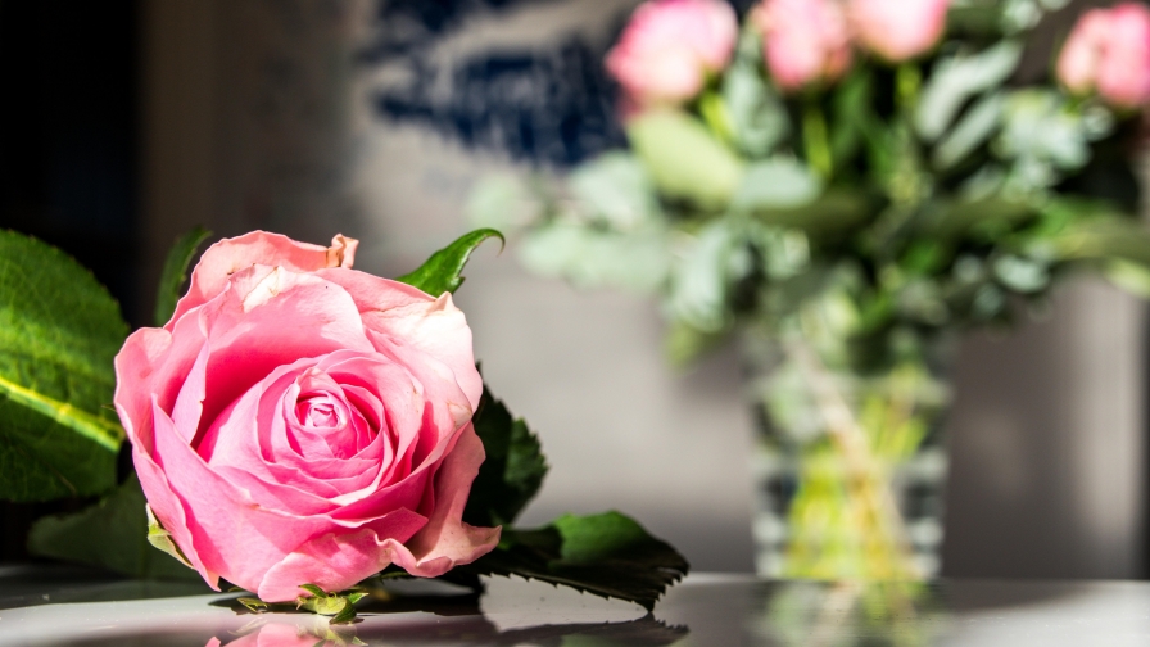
1. Can you estimate how wide the rose bloom at (306,421) actually is? Report lengths in cm. Tell me briefly.
Maybe 6.9 cm.
2. How far is the green leaf at (589,559) from me, looking through this camera? Report lengths in cm. Tell me briefly.
The camera is 32.7 cm from the green leaf at (589,559).
